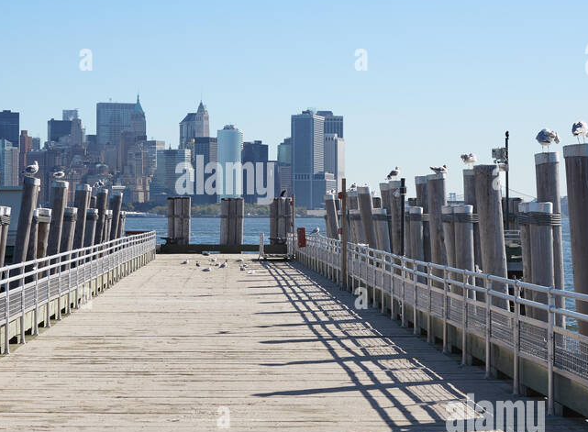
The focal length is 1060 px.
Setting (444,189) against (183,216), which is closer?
(444,189)

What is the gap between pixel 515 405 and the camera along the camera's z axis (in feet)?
35.4

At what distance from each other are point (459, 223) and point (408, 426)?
10.3m

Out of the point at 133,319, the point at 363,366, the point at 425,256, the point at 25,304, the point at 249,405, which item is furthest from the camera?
the point at 425,256

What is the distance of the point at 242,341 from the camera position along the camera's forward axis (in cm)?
1675

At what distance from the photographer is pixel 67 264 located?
22.5 m

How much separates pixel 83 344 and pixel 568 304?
25.6m

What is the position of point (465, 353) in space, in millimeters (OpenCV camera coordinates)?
(2225, 1792, 13976)

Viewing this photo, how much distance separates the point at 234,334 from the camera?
17788 mm

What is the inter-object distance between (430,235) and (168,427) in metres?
14.7

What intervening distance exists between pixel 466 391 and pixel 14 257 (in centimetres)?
1711

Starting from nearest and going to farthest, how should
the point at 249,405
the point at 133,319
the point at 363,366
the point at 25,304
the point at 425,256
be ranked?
the point at 249,405
the point at 363,366
the point at 25,304
the point at 133,319
the point at 425,256

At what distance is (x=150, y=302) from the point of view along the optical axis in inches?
966

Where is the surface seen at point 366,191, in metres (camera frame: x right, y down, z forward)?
(2.15, -0.74, 31.85)

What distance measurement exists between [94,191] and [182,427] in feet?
147

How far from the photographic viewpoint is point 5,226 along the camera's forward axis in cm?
2109

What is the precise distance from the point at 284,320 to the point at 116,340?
432cm

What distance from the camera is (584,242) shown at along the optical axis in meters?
12.8

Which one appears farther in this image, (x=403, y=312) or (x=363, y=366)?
(x=403, y=312)

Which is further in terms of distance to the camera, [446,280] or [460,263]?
[460,263]

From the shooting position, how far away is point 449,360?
14.4m

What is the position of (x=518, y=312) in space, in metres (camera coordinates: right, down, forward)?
(2.45, 1.06, 11.80)

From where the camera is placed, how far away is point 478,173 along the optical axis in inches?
705
